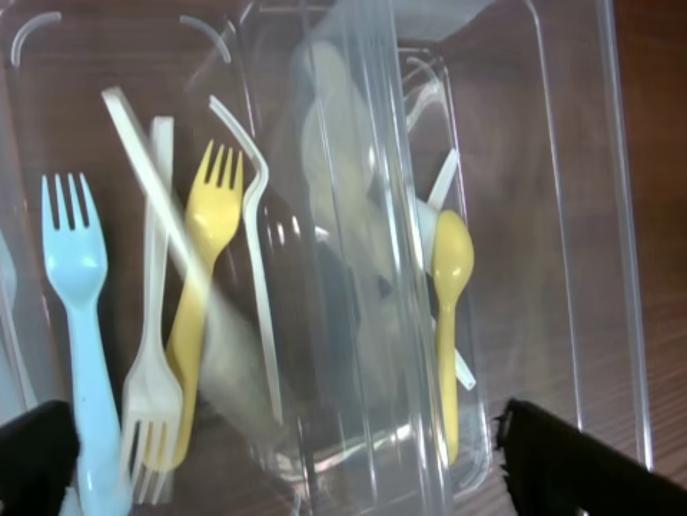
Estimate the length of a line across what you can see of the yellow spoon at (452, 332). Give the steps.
Actual span ≈ 16.3 cm
Opposite edges: (452, 211), (452, 462)
Span in the image = 462 − 211 = 251 px
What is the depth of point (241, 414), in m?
0.246
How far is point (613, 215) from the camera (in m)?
0.374
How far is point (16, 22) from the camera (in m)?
0.202
